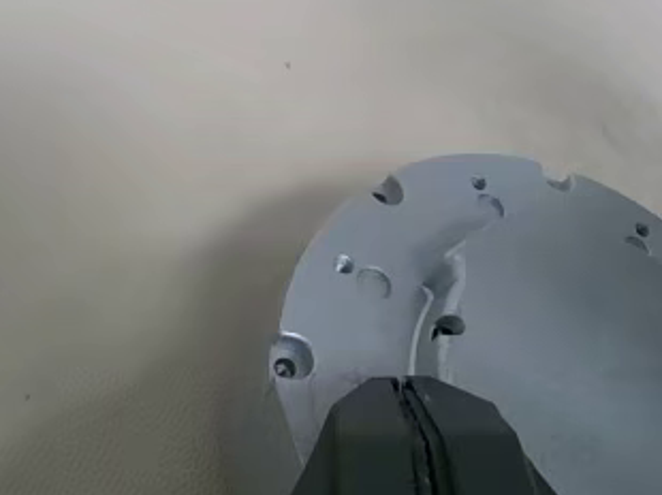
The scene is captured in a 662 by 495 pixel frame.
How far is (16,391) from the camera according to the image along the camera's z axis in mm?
115

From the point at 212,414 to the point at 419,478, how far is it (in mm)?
61

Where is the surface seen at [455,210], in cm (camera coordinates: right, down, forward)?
(1.9, -0.6, 13.2)

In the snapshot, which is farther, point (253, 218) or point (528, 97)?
point (528, 97)

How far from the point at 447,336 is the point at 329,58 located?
8.2 centimetres

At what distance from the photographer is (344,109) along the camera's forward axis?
17.1 centimetres

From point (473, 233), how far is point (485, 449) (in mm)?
59

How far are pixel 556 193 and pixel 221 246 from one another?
0.056 metres

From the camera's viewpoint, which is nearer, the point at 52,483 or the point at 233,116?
the point at 52,483

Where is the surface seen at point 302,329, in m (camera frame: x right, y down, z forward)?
(-0.004, 0.011, 0.110)

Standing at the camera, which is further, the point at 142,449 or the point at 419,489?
the point at 142,449

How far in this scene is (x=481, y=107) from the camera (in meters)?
0.188

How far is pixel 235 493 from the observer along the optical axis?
11.9cm

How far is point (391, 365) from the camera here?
111 mm

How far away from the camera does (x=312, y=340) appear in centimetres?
11.0

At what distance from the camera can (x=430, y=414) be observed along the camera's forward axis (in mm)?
82

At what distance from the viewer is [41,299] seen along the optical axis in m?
0.124

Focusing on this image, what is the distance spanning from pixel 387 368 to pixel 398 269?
0.017 metres

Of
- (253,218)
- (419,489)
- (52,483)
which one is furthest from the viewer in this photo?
(253,218)

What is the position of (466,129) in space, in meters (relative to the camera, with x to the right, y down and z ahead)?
(0.028, -0.025, 0.182)

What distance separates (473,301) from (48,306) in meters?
0.062

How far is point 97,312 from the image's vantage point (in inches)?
4.97

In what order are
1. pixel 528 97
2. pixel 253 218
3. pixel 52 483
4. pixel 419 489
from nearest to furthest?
1. pixel 419 489
2. pixel 52 483
3. pixel 253 218
4. pixel 528 97
